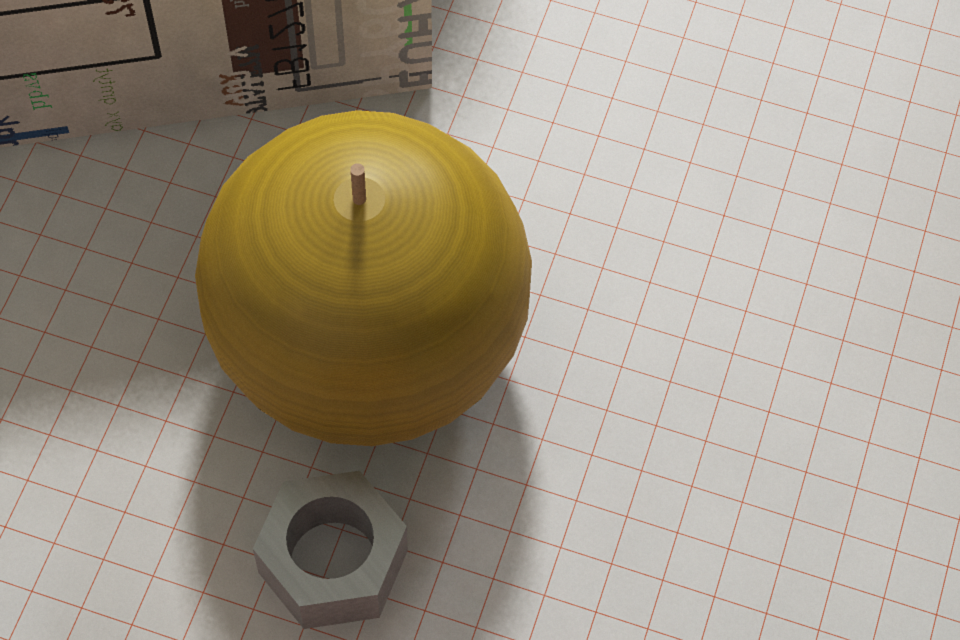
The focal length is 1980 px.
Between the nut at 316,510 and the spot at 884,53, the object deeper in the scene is the spot at 884,53.
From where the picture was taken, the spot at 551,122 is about 438 mm away.
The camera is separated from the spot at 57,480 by 397 mm.
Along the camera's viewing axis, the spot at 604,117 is 439 mm out.
